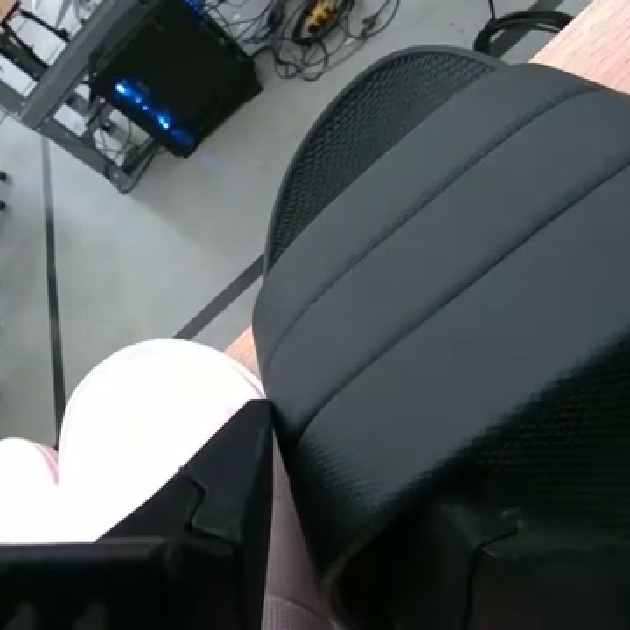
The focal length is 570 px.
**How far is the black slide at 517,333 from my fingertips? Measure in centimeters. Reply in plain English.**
Distance from the claw tips to the black slide at 517,333 is estimated at 4.4 centimetres.

